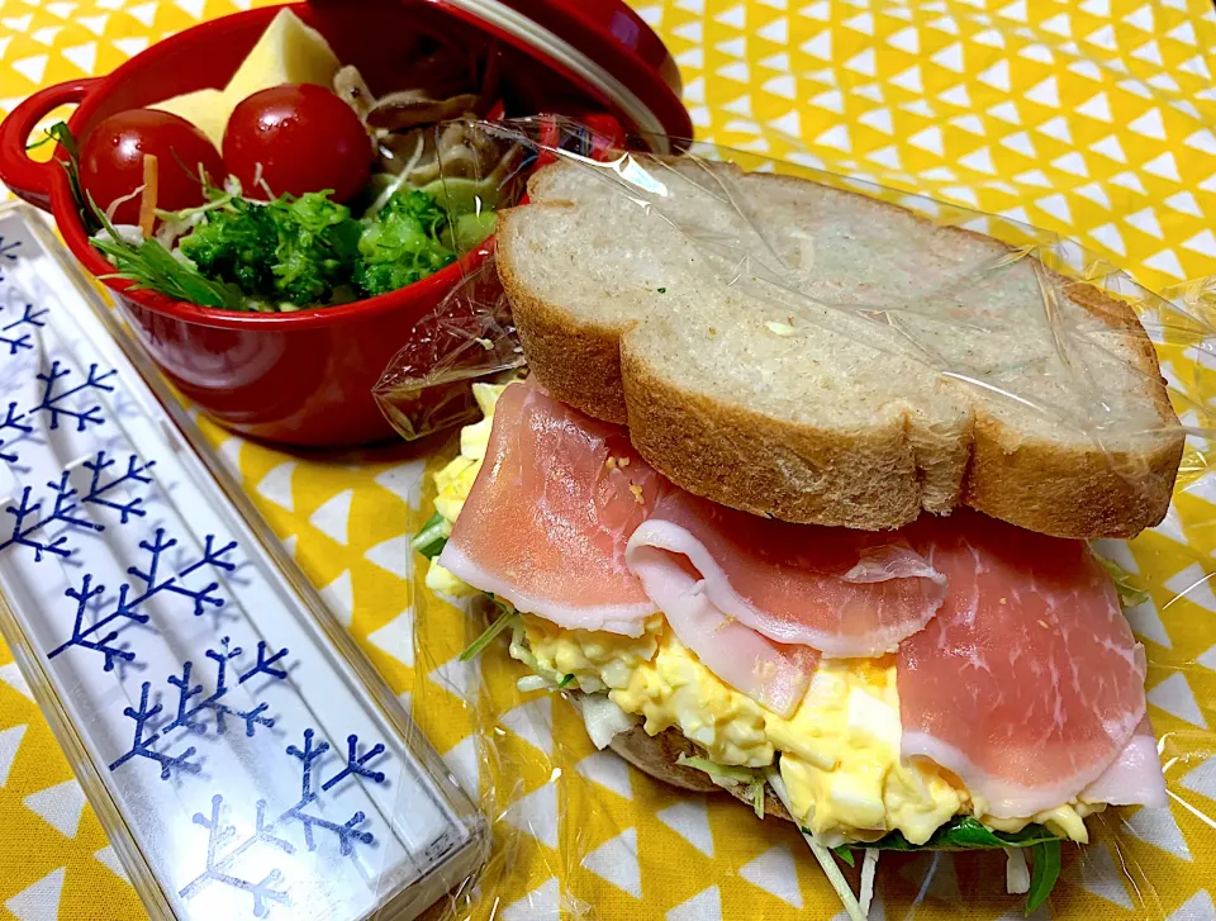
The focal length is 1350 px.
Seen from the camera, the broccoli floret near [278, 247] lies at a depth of 10.7 in.
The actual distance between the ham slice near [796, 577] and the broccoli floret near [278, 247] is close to 4.9 in.
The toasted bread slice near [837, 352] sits 9.0 in from the camera.
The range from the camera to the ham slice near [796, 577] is 9.0 in.
